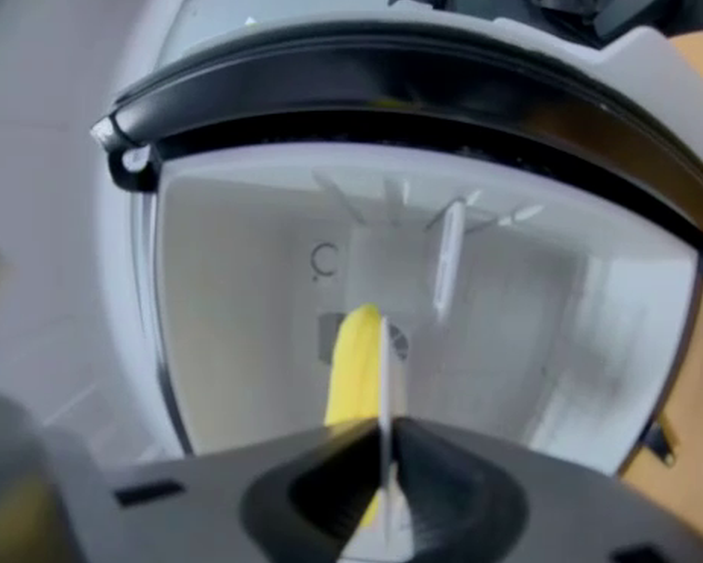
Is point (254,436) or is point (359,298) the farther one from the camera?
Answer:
Point (359,298).
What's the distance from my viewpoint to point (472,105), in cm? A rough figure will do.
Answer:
7 cm.
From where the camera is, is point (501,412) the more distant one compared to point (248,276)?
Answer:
Yes.
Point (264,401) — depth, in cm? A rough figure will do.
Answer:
26 cm.
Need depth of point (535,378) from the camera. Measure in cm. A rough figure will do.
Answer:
25 cm.
